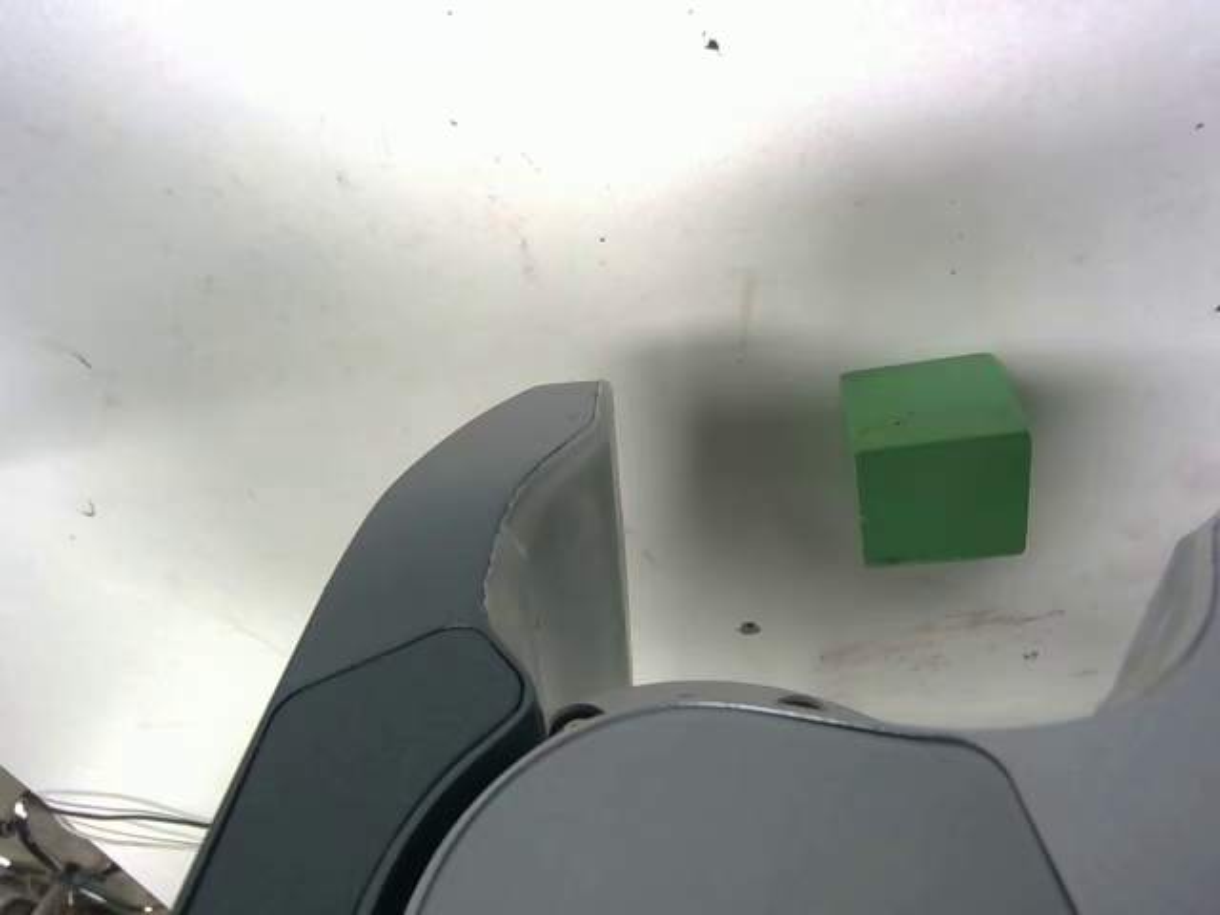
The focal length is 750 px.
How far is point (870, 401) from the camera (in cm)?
19.9
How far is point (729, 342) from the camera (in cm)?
21.3
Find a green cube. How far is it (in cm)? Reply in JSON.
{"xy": [938, 429], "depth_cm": 18.3}
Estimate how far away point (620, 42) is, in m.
0.174
